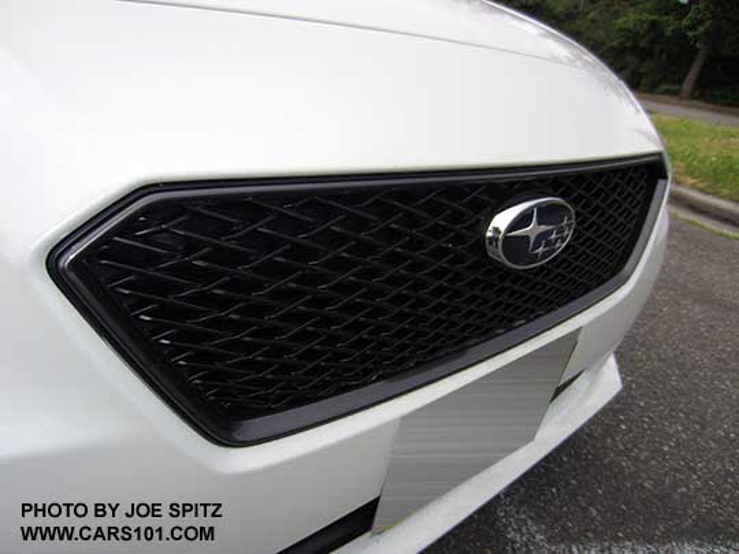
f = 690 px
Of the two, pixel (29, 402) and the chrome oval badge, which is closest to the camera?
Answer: pixel (29, 402)
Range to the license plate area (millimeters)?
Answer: 734
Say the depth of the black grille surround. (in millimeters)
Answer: 617
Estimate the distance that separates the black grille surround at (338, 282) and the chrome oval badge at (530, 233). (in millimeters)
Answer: 220
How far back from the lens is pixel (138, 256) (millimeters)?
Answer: 536
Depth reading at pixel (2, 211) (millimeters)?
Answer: 497
